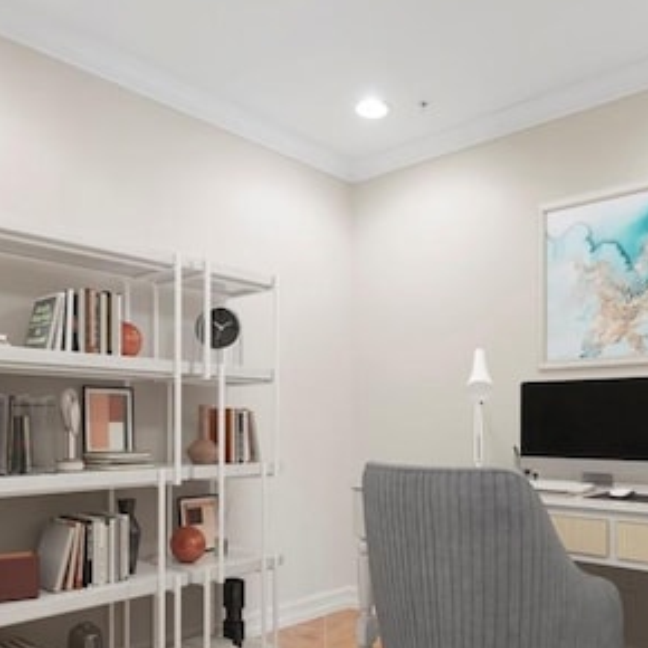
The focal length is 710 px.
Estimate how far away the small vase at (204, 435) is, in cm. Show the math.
Edges: (202, 405), (202, 464)
Physical span ≈ 24.4 cm
Apparent span = 464 − 405 = 59 px
Distance from the camera = focal length × physical span / apparent span = 710 × 24.4 / 59 = 293.6 cm
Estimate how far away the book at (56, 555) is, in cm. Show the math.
Edges: (65, 519), (46, 592)
Physical span ≈ 26.5 cm
Apparent span = √((65 − 46)² + (592 − 519)²) = 75 px
Distance from the camera = focal length × physical span / apparent span = 710 × 26.5 / 75 = 250.9 cm
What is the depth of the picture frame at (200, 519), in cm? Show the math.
Edges: (208, 492), (208, 551)
Physical span ≈ 24.4 cm
Apparent span = 551 − 492 = 59 px
Distance from the camera = focal length × physical span / apparent span = 710 × 24.4 / 59 = 293.6 cm
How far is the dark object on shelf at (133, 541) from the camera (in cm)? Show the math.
Edges: (123, 497), (136, 571)
Physical span ≈ 28.4 cm
Apparent span = √((136 − 123)² + (571 − 497)²) = 75 px
Distance from the camera = focal length × physical span / apparent span = 710 × 28.4 / 75 = 268.9 cm
